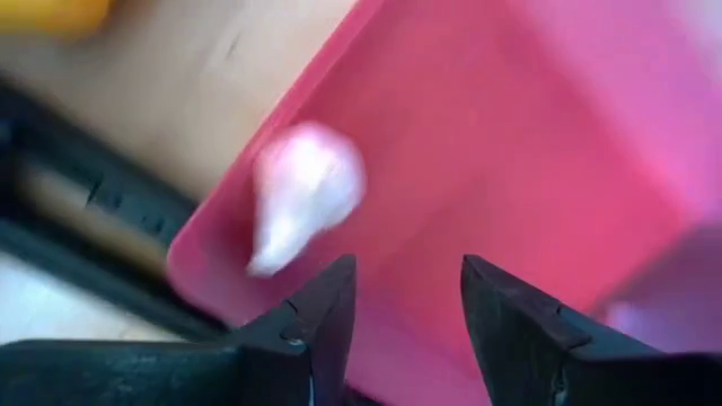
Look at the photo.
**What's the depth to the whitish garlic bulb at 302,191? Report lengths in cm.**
17.0 centimetres.

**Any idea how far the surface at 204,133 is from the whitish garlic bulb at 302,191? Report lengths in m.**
0.062 metres.

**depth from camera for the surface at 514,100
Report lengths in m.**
0.196 metres.

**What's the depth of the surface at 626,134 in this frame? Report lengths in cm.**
21.0 centimetres.

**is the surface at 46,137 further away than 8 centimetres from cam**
Yep.

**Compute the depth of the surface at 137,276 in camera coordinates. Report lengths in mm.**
195 millimetres.

